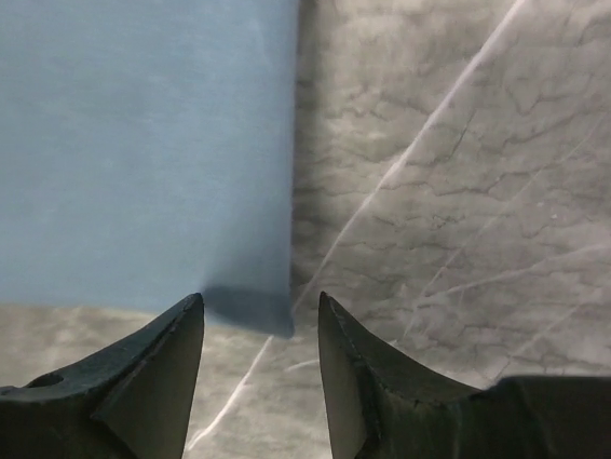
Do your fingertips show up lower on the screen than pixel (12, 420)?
No.
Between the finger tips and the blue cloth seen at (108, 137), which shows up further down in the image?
The finger tips are further down in the image.
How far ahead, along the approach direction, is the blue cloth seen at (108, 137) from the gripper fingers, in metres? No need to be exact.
Something like 0.04 metres.
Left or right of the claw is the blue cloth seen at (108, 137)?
I'm going with left.
